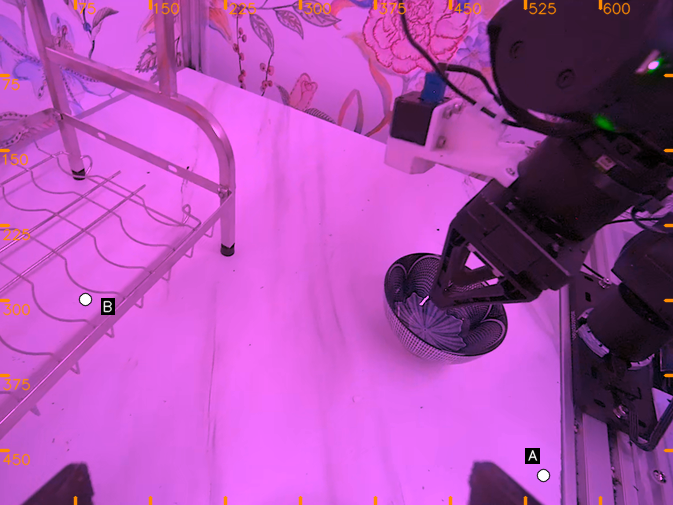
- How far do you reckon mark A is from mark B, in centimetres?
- 44.2 centimeters
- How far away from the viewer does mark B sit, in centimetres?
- 35.3 centimeters
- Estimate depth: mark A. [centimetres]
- 35.4 centimeters
